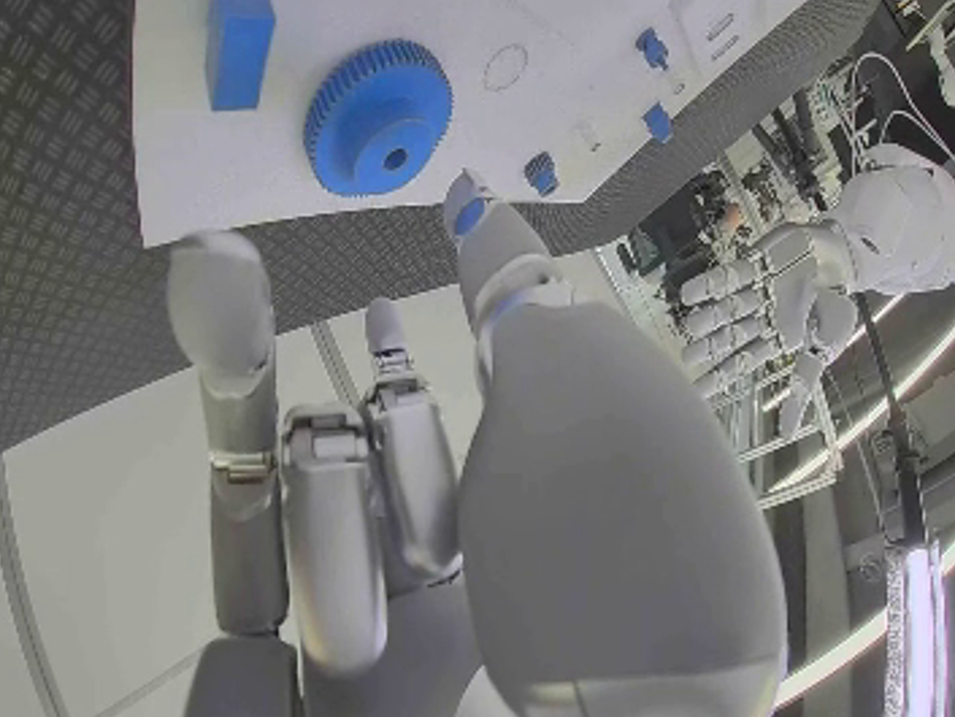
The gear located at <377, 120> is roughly 5 cm across.
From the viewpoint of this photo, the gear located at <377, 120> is 11 cm away.
